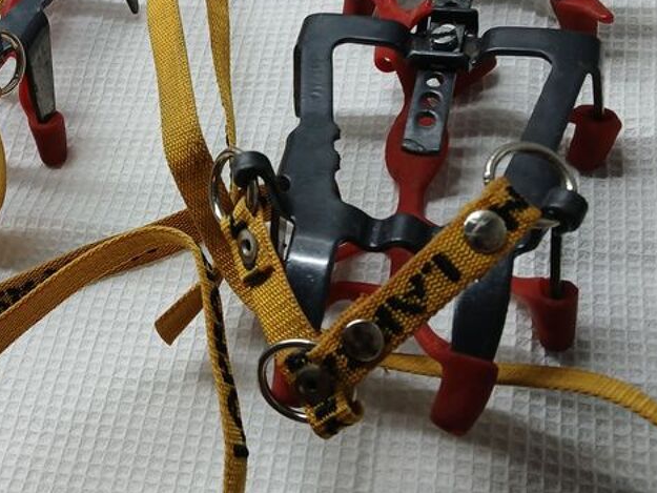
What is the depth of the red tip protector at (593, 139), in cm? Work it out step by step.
Edge pixels: (591, 104), (591, 175)
Real size ≈ 2.3 cm
Size in the image = 175 - 104 = 71 px
Focal length ≈ 1050 px
Depth = focal length * real size / size in the image = 1050 * 2.3 / 71 = 34.0 cm
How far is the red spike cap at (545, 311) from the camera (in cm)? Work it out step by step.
Edge pixels: (546, 277), (546, 353)
Real size ≈ 2.2 cm
Size in the image = 353 - 277 = 76 px
Depth = focal length * real size / size in the image = 1050 * 2.2 / 76 = 30.4 cm
